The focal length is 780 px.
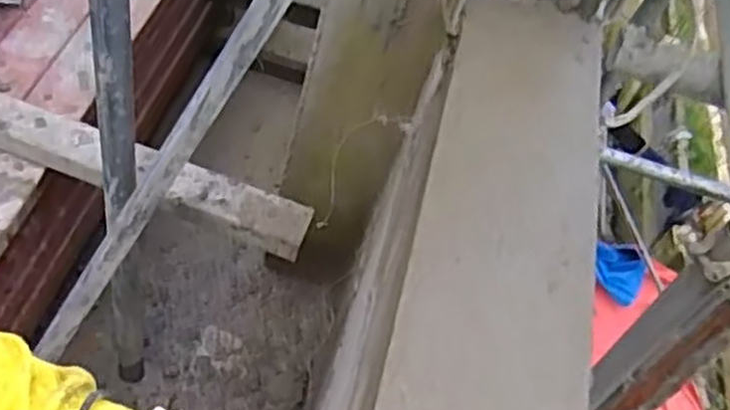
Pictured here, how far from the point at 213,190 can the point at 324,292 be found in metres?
0.536

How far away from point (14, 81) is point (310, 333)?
76.2 cm

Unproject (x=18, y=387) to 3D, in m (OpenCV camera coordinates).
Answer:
(-0.166, 0.088, 0.362)

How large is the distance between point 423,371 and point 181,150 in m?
0.513

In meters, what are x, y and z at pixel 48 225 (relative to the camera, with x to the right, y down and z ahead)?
(-0.545, 0.035, 1.302)

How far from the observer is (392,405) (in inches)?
20.88

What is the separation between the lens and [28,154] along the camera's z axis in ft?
3.894

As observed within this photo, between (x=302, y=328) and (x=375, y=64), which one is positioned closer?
(x=375, y=64)

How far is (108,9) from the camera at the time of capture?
858mm

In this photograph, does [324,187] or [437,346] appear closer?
[437,346]

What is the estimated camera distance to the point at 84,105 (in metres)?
1.309

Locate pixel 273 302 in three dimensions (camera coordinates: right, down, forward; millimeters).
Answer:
(-196, 209, 1669)

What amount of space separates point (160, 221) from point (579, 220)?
1.219 metres

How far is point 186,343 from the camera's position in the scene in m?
1.549

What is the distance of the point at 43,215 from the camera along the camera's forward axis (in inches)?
49.69

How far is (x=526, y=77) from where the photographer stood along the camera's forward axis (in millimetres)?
800

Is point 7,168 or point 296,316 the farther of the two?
point 296,316

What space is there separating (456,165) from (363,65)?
0.598 m

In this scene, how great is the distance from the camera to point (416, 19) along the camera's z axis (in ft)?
3.746

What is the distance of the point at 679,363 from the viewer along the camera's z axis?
3.641ft

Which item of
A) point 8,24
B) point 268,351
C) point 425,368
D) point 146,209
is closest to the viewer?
point 425,368

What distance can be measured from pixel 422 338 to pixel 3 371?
0.295 m

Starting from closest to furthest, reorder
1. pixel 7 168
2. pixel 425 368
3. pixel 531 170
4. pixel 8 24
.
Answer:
pixel 425 368 < pixel 531 170 < pixel 7 168 < pixel 8 24
